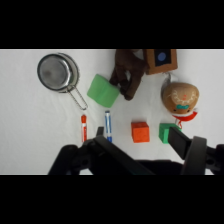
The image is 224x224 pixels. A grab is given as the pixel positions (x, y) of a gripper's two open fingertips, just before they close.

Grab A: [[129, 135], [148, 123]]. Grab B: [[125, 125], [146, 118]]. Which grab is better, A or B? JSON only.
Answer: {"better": "A", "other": "slips"}

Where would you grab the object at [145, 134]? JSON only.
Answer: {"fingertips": [[129, 132], [150, 130]]}

